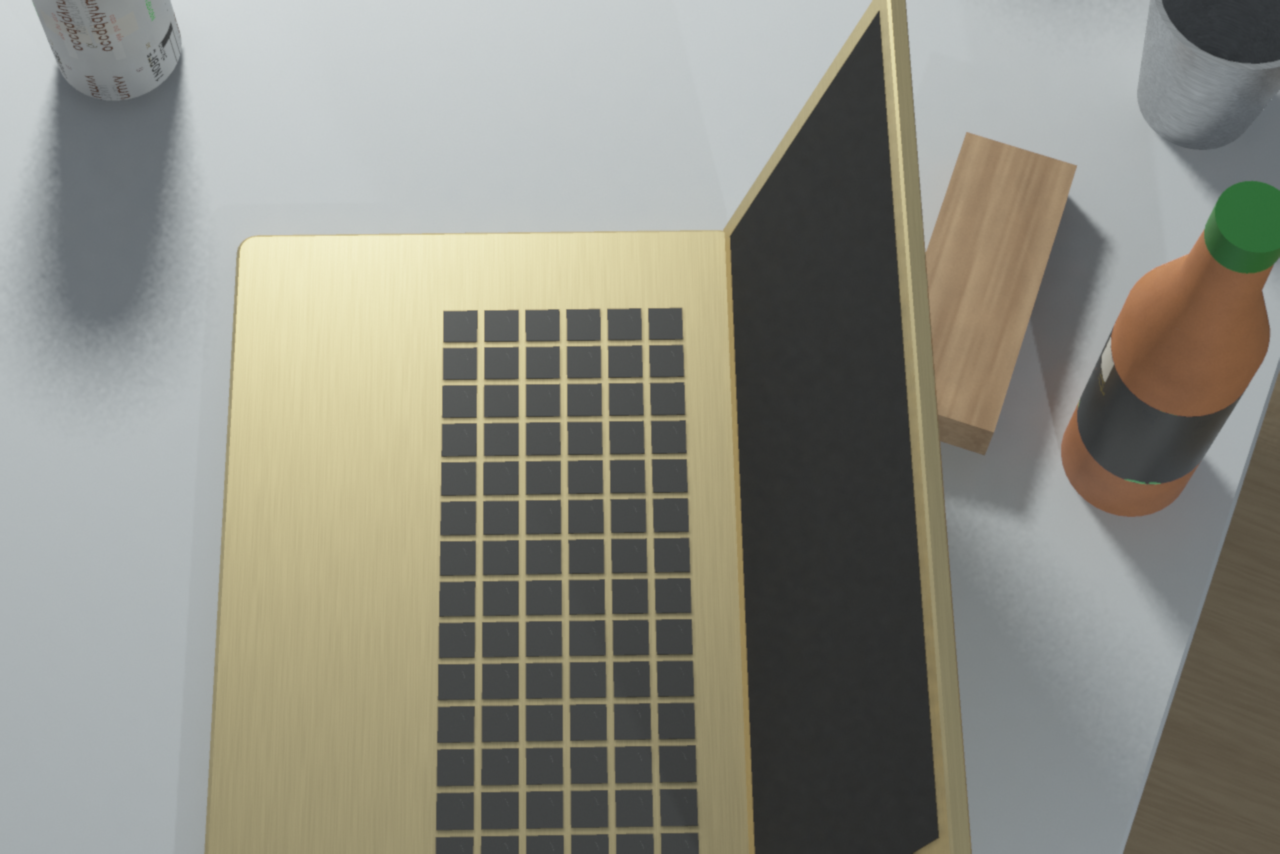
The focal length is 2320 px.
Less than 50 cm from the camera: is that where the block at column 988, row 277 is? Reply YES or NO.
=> NO
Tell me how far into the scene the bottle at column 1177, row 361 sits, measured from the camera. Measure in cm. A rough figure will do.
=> 92 cm
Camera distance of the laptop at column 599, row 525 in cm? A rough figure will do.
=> 104 cm
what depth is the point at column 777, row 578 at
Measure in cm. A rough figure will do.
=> 97 cm
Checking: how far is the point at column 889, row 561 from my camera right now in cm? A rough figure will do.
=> 85 cm
